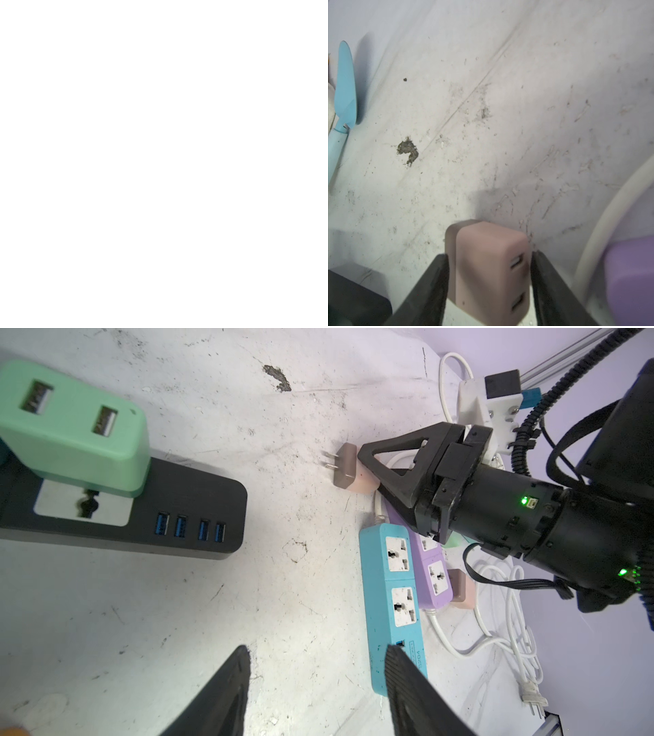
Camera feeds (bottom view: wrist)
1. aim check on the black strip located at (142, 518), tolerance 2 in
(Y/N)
N.
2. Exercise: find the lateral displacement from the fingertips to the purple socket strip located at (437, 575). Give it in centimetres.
Right 14.3 cm.
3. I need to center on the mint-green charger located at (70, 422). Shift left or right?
Left.
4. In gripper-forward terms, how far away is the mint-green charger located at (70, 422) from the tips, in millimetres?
30 mm.
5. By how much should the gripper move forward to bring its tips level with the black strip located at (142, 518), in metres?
0.055 m.
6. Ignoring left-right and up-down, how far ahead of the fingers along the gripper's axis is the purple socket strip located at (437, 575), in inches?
6.4 in.
